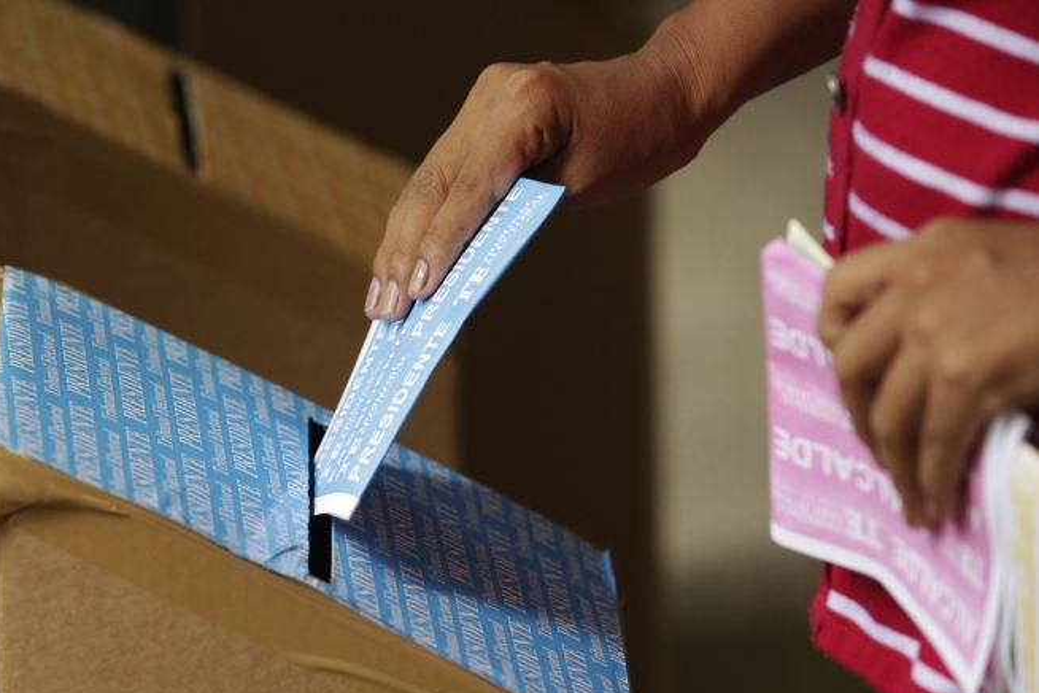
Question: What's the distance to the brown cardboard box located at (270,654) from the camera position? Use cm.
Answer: 92.1 centimeters

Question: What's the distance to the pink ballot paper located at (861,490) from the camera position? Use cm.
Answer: 85.5 centimeters

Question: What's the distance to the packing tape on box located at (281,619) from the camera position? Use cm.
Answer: 92.1 centimeters

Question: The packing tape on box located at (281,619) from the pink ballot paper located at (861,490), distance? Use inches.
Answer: 10.9 inches

